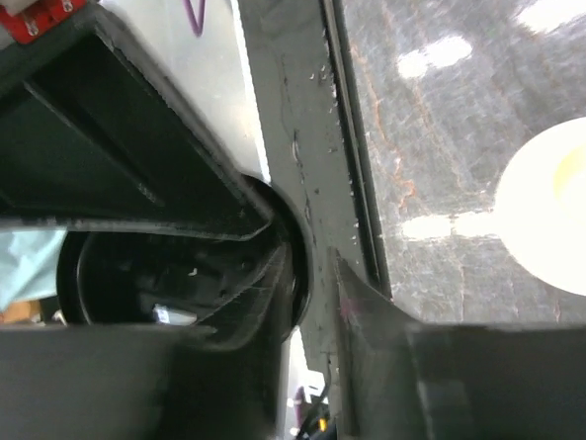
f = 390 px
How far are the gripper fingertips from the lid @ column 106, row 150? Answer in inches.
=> That's about 3.1 in.
